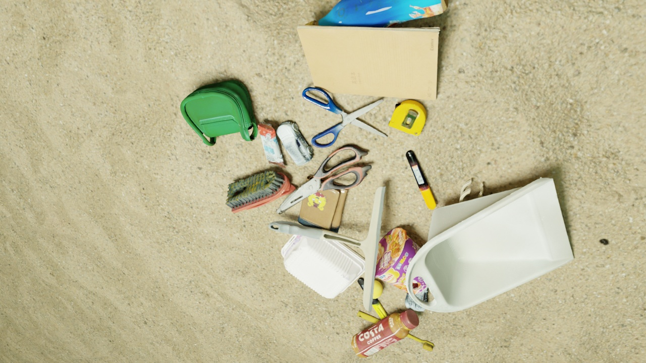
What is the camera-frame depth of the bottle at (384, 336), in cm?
103.9
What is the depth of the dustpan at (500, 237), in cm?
80.3
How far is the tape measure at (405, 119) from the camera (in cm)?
78.7
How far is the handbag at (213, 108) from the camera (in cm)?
88.1
